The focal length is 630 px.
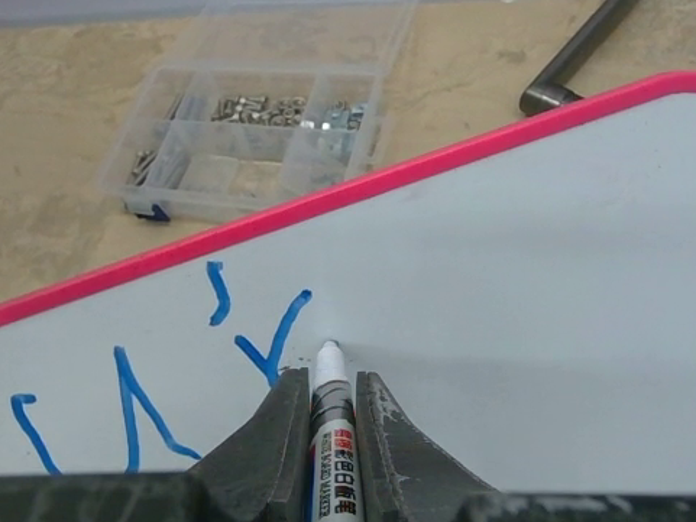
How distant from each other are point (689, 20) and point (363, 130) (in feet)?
0.896

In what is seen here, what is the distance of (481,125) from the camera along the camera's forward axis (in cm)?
47.7

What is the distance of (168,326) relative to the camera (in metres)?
0.188

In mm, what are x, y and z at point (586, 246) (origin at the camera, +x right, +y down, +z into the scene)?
(69, -4, 182)

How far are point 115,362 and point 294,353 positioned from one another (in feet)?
0.179

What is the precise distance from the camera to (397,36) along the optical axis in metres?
0.532

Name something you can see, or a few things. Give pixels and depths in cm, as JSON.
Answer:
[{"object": "white marker", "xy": [333, 430], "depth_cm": 11.8}, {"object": "box", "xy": [269, 99], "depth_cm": 51.7}, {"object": "board", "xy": [559, 288], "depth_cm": 18.3}]

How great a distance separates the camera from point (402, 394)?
0.624 ft

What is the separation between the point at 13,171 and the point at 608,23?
1.669ft

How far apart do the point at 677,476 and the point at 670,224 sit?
3.01 inches

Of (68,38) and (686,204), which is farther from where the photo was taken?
(68,38)

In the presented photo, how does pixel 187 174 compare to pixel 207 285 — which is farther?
pixel 187 174

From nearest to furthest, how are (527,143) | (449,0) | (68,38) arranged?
(527,143)
(449,0)
(68,38)

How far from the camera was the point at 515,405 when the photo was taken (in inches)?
7.41

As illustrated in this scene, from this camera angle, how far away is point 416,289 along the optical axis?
185mm

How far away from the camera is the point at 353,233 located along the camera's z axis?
0.184 meters

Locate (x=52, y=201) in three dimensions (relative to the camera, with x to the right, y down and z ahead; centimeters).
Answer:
(-24.7, -4.9, 52.3)

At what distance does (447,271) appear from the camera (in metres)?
0.184
